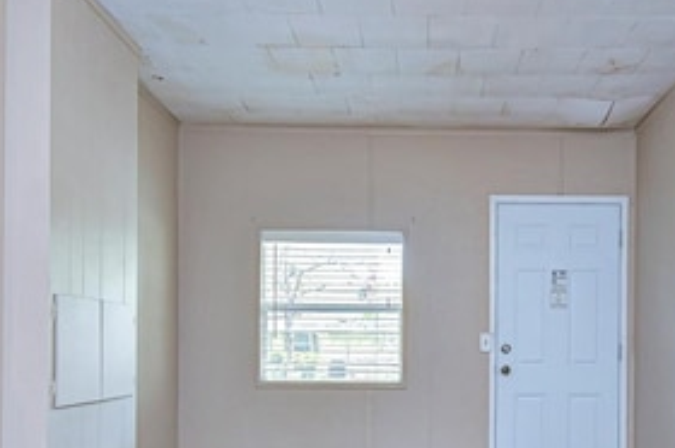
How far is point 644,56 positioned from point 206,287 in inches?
121

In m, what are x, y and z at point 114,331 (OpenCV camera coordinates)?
(-0.99, 0.50, 3.69)

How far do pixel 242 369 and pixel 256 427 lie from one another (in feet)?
1.28

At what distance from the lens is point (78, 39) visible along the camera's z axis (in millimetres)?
3508

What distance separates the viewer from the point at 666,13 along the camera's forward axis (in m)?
3.42

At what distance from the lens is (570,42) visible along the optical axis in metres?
3.77

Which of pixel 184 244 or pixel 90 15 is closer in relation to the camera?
pixel 90 15

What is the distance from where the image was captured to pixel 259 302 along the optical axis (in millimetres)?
5319

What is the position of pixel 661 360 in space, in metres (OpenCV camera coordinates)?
(1.93, 0.81, 4.46)

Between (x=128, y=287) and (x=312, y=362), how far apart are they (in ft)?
5.35

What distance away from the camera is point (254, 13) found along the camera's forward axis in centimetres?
367

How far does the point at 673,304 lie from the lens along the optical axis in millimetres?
4293

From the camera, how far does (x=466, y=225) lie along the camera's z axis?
527cm

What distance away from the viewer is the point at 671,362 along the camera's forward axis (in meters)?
4.28

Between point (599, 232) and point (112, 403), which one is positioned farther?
point (599, 232)

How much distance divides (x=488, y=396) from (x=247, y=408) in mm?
1593

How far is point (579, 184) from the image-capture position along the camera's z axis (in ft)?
17.1

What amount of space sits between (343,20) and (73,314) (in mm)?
1707

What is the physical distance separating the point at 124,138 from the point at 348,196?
1782 millimetres

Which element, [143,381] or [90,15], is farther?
[143,381]

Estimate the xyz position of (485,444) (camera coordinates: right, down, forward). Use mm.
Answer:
(985, 1464, 5046)
